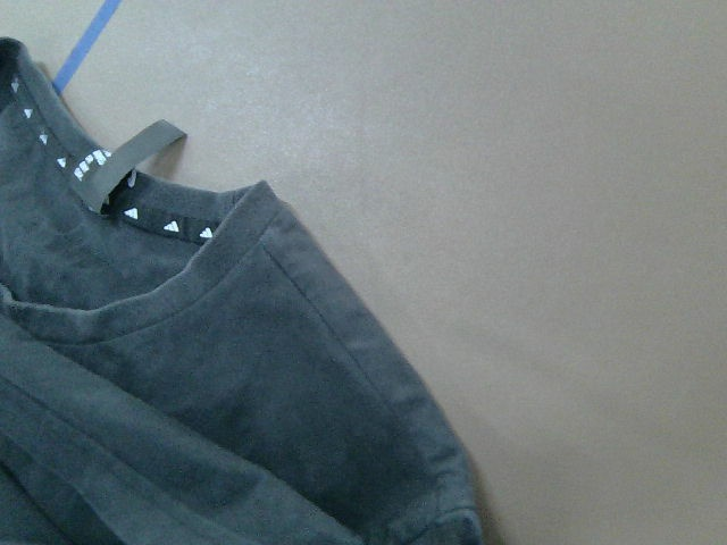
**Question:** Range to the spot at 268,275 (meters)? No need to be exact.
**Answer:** 0.21 meters

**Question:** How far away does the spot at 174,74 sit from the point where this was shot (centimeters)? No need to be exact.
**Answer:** 25 centimeters

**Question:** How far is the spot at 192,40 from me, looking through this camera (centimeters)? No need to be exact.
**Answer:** 26 centimeters

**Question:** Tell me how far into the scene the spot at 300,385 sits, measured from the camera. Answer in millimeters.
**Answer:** 199 millimeters

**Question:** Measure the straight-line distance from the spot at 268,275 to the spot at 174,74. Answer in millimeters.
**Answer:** 121 millimeters

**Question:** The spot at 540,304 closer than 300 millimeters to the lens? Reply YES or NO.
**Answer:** YES

